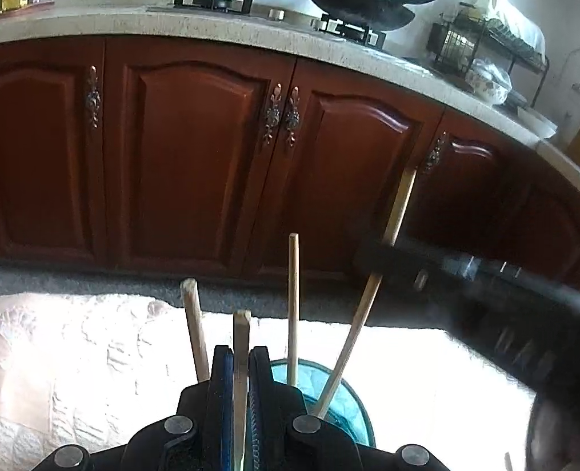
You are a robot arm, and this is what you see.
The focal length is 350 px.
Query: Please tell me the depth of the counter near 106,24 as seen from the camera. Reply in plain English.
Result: 21.4 inches from the camera.
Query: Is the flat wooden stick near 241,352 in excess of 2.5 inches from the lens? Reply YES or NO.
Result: YES.
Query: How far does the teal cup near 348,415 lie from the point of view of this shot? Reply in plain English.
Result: It's 8.4 inches away.
